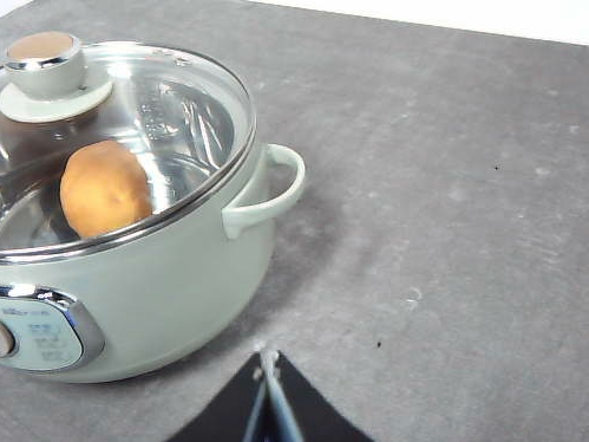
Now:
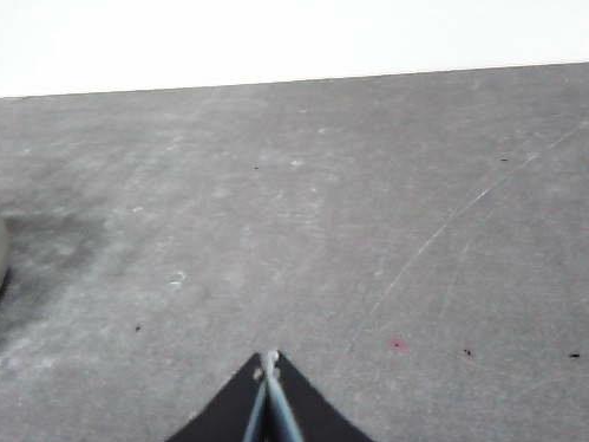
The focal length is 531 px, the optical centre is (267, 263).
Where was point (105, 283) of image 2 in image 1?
[347, 281]
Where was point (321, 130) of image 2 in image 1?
[573, 128]
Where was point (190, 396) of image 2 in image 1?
[429, 435]
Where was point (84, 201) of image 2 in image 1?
[321, 171]
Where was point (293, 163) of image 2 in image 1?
[538, 171]
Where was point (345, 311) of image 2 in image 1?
[582, 388]
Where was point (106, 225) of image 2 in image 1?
[344, 208]
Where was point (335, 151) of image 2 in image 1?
[588, 166]
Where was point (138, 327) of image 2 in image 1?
[379, 344]
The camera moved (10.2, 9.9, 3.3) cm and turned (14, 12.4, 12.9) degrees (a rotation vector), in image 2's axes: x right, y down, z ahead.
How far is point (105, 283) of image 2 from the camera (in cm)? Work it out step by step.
Match in image 1: (347, 281)
Lens distortion: small
Corrected for the turn = (347, 281) rotated by (-14, -12.4, -12.9) degrees = (250, 407)
Disparity in x = 250 - 105 = 145 px
Pixels from centre = 250 - 267 = -17 px
Depth = (focal length * move right - pixels from centre * move ahead) / disparity = (531 * 10.2 - (-17) * 3.3) / 145 = (5416.2 - (-56.1)) / 145 = 5472.3 / 145 = 37.7 cm
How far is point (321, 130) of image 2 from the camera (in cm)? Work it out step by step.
Match in image 1: (573, 128)
Lens distortion: small
Corrected for the turn = (573, 128) rotated by (-14, -12.4, -12.9) degrees = (408, 221)
Disparity in y = 221 - 130 = 91 px
Pixels from centre = 221 - 263 = -42 px
Depth = (focal length * move down - pixels from centre * move ahead) / disparity = (531 * 9.9 - (-42) * 3.3) / 91 = (5256.9 - (-138.6)) / 91 = 5395.5 / 91 = 59.3 cm
